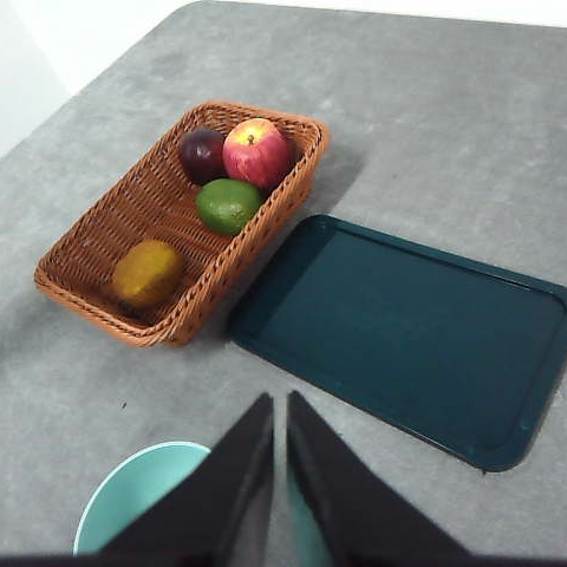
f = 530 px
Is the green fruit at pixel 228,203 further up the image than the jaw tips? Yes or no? Yes.
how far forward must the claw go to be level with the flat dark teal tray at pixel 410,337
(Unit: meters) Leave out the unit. 0.287
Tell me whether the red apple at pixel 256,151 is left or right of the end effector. left
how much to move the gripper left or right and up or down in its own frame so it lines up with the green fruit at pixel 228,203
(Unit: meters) 0.047 to the left / 0.043 down
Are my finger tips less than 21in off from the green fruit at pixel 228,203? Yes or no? Yes.
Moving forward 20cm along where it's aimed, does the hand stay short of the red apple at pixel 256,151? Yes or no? Yes.
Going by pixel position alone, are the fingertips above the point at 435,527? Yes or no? Yes.
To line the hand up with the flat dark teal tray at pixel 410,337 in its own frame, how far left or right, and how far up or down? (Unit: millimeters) 109 to the right / 128 down
